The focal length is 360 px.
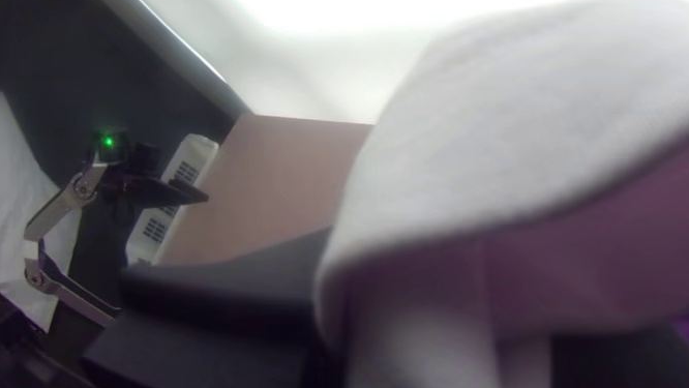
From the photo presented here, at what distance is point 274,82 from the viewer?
1010 millimetres

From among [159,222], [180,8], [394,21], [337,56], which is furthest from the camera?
[159,222]

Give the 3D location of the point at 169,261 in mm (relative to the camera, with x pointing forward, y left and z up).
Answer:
(927, 506, -210)

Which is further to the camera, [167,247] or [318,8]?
[167,247]

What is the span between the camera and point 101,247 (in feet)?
3.877

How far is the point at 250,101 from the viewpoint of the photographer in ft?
4.139

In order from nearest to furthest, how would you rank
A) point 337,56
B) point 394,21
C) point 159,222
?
1. point 394,21
2. point 337,56
3. point 159,222

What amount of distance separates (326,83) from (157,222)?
933mm

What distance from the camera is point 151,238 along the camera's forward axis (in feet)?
4.221

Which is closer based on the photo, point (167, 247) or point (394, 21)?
point (394, 21)

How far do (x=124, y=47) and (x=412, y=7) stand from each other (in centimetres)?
163.6

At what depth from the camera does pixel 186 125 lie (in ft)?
5.532

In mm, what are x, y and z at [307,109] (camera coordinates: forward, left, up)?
(1041, 113, 250)

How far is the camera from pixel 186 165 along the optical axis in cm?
133.1

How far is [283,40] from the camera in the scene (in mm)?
791

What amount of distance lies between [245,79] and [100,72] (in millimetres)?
936

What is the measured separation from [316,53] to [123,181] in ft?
1.642

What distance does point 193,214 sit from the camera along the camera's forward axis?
953 millimetres

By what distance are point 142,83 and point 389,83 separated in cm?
142.9

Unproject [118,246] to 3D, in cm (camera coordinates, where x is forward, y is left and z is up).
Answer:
(123.5, 92.8, -25.5)

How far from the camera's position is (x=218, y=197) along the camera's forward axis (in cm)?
90.5

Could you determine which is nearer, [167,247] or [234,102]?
[167,247]

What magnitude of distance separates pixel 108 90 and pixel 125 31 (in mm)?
342
